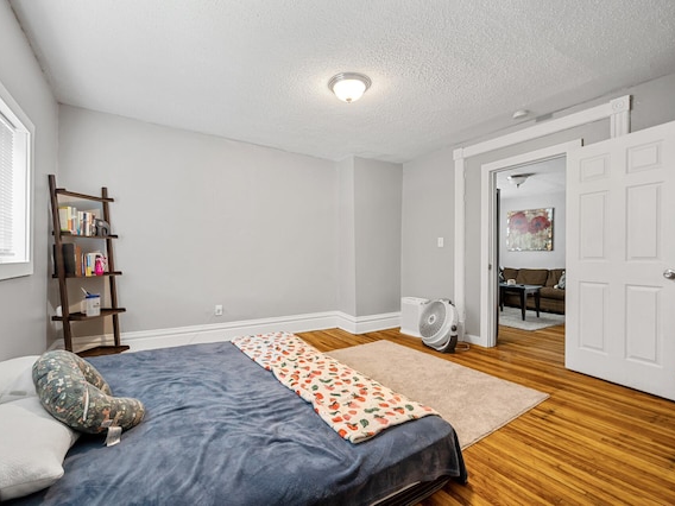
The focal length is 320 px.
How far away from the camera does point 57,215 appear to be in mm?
2611

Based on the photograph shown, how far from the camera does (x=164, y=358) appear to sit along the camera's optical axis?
2.08 metres

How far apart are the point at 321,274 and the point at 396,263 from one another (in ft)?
3.80

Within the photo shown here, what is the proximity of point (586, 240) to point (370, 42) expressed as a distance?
8.17ft

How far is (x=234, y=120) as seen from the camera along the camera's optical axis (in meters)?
3.30

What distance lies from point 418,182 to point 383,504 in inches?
160

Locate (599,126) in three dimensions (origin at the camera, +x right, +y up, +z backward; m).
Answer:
(2.30, 1.12, -2.93)

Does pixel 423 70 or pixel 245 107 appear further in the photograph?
pixel 245 107

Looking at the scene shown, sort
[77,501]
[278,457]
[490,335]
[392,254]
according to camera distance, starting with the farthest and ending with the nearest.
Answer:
1. [392,254]
2. [490,335]
3. [278,457]
4. [77,501]

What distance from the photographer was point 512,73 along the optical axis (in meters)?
2.52

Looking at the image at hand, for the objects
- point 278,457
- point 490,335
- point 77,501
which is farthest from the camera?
point 490,335

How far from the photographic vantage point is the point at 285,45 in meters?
2.15

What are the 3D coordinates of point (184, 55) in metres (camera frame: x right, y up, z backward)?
(-1.08, 1.39, -2.22)

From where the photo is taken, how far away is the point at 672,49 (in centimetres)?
227

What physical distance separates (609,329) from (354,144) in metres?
3.13

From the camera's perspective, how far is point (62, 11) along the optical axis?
1.83 m

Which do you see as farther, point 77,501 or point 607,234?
point 607,234

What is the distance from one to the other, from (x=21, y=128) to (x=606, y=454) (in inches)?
158

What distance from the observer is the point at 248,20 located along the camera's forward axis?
6.28 ft

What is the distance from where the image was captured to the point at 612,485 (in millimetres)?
1544

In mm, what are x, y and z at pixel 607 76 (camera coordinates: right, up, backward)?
(2094, 1372, -2580)

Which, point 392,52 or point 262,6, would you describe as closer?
point 262,6

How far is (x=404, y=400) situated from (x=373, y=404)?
0.18 metres
